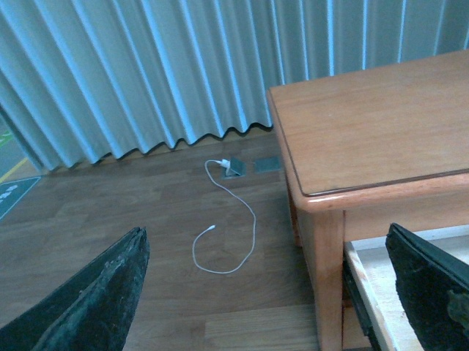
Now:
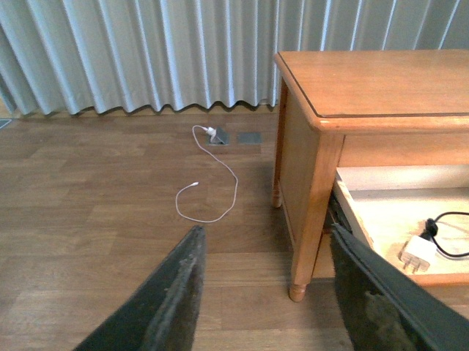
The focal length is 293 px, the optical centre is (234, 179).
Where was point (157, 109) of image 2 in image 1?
[171, 146]
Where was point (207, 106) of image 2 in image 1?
[220, 135]
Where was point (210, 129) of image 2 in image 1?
[224, 161]
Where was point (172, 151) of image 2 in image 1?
[188, 191]
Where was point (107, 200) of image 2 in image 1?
hidden
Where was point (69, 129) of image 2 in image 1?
[90, 179]
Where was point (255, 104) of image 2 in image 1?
[269, 124]
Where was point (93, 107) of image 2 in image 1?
[111, 153]
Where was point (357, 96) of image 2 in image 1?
[356, 151]
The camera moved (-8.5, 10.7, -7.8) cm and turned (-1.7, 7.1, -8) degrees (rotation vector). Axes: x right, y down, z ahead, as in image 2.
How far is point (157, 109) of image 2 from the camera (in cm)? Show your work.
In image 1: (171, 146)
Lens distortion: small
With the camera's turn undone = (171, 146) rotated by (1.7, -7.1, 8) degrees = (138, 125)
Disparity in x = 138 - 157 = -19 px
Pixels from centre = 138 - 234 = -96 px
Depth = (focal length × move right - pixels from centre × move ahead) / disparity = (293 × (-8.5) - (-96) × (-7.8)) / (-19) = (-2490.5 - 748.8) / (-19) = -3239.3 / (-19) = 170.5 cm
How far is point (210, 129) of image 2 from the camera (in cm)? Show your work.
In image 1: (224, 161)
Lens distortion: small
With the camera's turn undone = (224, 161) rotated by (1.7, -7.1, 8) degrees = (191, 148)
Disparity in x = 191 - 210 = -19 px
Pixels from centre = 191 - 234 = -43 px
Depth = (focal length × move right - pixels from centre × move ahead) / disparity = (293 × (-8.5) - (-43) × (-7.8)) / (-19) = (-2490.5 - 335.4) / (-19) = -2825.9 / (-19) = 148.7 cm
